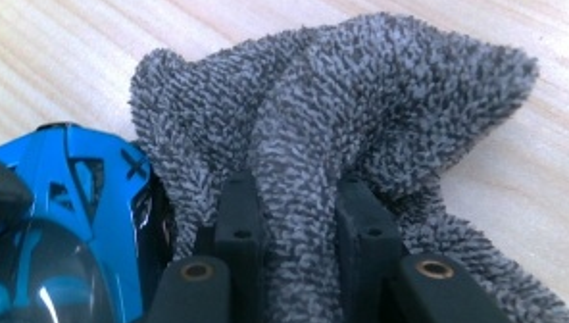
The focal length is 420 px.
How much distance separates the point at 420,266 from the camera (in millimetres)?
65

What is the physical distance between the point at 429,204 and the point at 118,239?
0.073 m

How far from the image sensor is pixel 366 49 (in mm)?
84

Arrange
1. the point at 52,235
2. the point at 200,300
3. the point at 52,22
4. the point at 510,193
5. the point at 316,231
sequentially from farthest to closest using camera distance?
the point at 52,22, the point at 510,193, the point at 52,235, the point at 316,231, the point at 200,300

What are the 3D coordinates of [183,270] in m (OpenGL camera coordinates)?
(-0.015, -0.017, -0.062)

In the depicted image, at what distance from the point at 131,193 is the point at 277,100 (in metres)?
0.042

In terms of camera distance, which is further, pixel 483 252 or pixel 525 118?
pixel 525 118

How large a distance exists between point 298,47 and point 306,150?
0.028 meters

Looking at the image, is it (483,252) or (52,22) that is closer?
(483,252)

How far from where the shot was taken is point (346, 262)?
2.80 inches

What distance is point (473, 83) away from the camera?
3.41 inches

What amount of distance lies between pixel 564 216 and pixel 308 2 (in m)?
0.102

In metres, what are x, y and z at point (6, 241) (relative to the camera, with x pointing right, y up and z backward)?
(-0.068, -0.020, -0.096)

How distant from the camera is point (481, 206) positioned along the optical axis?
12.2 cm

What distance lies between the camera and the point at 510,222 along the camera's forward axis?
0.121m

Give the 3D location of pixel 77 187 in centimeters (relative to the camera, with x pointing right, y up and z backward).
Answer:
(-5.3, -0.7, -10.4)

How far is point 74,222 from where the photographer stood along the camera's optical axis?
99 mm

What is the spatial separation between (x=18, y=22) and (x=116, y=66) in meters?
0.045

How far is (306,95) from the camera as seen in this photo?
84 millimetres

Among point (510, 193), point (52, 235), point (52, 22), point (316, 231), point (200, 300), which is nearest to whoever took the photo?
point (200, 300)

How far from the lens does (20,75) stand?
140 millimetres

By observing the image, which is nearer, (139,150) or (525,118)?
(139,150)
